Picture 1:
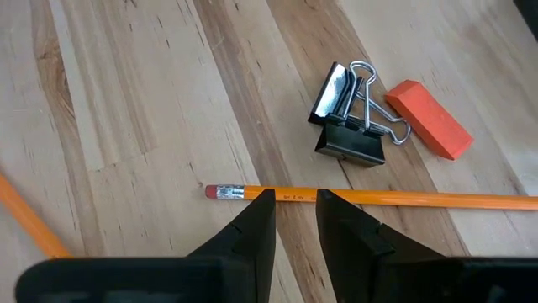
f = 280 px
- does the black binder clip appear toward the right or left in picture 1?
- right
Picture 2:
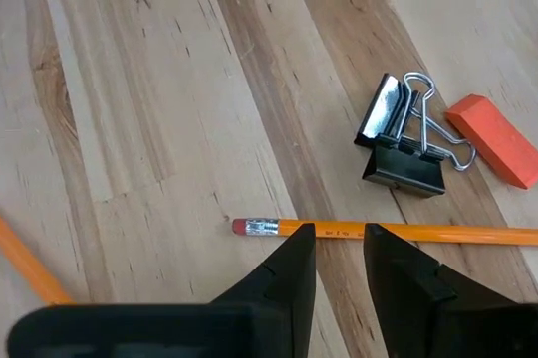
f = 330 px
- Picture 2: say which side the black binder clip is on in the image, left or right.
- right
